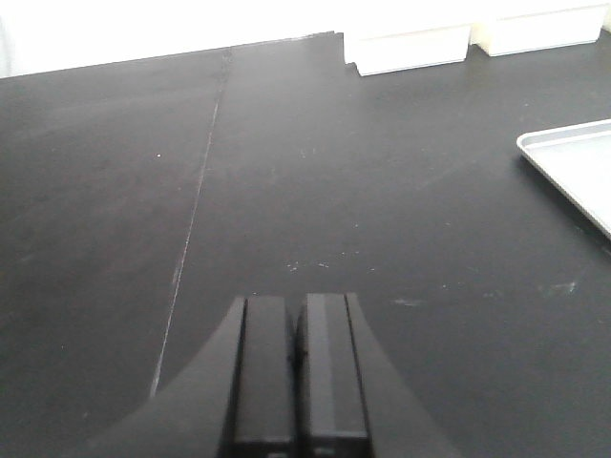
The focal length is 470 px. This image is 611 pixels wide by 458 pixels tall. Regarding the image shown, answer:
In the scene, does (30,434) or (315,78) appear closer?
(30,434)

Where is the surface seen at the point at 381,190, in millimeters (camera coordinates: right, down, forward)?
(69, -15, 382)

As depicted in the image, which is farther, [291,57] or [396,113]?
[291,57]

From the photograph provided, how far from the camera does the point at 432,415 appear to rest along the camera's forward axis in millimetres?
226

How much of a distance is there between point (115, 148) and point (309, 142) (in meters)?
0.213

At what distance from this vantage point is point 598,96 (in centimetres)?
46.0

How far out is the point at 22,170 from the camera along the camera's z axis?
19.43 inches

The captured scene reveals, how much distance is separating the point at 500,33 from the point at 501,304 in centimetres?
39.8

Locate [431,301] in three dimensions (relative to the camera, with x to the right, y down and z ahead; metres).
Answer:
(0.080, 0.055, 0.282)

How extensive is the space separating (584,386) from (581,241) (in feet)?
0.363

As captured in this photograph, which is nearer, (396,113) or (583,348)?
(583,348)

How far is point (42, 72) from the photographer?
76.6 cm

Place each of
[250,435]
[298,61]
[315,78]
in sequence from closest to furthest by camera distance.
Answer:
[250,435]
[315,78]
[298,61]

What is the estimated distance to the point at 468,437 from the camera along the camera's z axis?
8.50 inches

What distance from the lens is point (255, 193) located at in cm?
40.4

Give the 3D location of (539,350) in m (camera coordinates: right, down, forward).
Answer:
(0.126, 0.074, 0.247)

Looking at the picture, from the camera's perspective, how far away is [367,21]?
0.526 m

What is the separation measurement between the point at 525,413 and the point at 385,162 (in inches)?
9.40

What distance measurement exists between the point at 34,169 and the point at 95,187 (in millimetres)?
97

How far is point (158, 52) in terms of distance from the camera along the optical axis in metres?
0.761

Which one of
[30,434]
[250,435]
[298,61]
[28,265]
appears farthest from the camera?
[298,61]

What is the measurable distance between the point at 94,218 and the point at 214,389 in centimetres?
36.3

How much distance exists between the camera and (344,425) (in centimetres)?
7.4
